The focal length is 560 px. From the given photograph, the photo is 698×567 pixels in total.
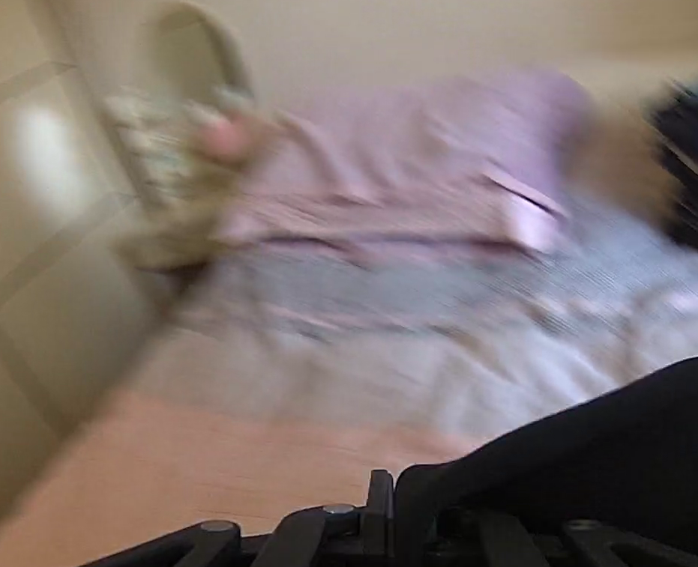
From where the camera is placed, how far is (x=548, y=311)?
874 mm

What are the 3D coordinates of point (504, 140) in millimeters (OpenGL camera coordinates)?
(302, 292, -1086)

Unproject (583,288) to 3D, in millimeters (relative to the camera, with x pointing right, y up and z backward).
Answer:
(381, -1, -879)

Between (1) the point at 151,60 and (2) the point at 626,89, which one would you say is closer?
(2) the point at 626,89

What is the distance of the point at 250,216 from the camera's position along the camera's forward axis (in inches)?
47.89

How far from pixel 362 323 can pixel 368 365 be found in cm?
10.7

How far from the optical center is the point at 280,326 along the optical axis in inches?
44.31

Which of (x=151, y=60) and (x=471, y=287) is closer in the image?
(x=471, y=287)

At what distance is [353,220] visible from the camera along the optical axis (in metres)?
1.074

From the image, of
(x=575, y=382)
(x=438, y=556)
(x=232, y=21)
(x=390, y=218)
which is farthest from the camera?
(x=232, y=21)

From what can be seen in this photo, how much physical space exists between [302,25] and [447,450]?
1295mm

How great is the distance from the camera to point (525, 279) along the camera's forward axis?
3.098 feet

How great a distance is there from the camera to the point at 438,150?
3.528ft

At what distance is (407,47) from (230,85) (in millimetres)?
565

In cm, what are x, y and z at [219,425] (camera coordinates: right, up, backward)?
(-23.6, -24.7, -98.5)

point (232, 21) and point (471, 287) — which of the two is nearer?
point (471, 287)

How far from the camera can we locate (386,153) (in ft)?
3.669

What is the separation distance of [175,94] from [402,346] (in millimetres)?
1286

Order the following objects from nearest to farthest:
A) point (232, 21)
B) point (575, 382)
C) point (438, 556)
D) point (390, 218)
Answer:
point (438, 556) → point (575, 382) → point (390, 218) → point (232, 21)

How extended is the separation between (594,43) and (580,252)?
72.5 centimetres

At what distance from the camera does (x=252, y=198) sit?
1.242 m

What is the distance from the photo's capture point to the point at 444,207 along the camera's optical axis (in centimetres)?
100.5

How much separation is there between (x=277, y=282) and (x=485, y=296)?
1.531 feet
